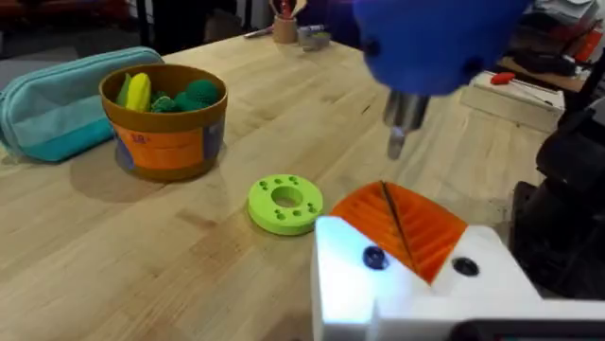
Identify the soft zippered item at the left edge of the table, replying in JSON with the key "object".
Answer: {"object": "pouch"}
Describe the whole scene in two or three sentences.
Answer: A light wooden tabletop holds a teal pouch, a brown pot with an orange band containing yellow and green items, and a lime green disc with a hole in its center. In the foreground are a white part with an orange ridged pad and a blurry blue part with a metal tip, probably belonging to the gripper. More items and dark equipment are visible in the background.
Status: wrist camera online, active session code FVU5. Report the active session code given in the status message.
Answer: The active session code is FVU5.
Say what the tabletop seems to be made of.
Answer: The tabletop seems to be made of light-colored wood.
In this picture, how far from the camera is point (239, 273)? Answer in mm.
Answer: 330 millimeters.
